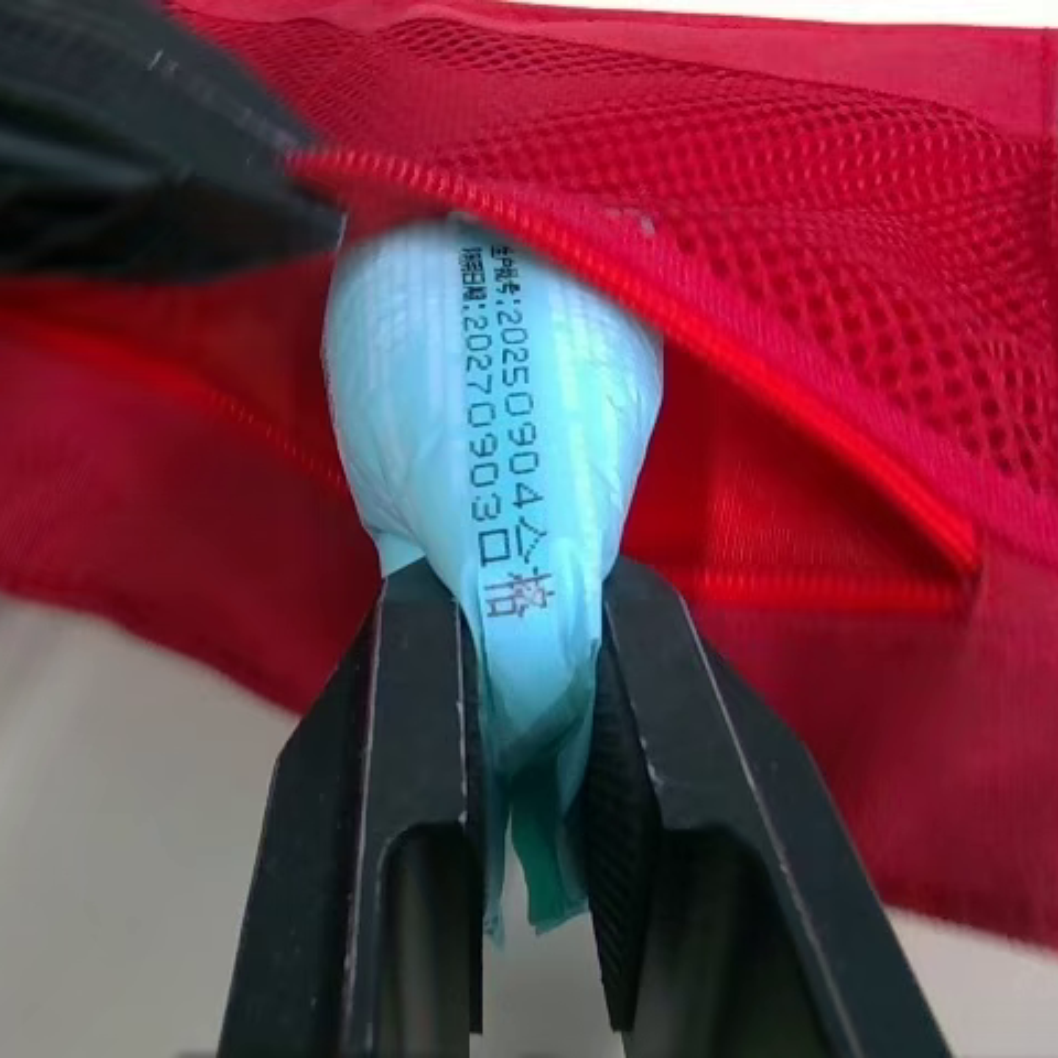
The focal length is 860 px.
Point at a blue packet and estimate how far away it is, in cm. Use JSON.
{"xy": [499, 351], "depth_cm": 8.3}
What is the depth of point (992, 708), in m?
0.088
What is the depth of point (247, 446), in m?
0.128
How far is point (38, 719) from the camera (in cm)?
12.0
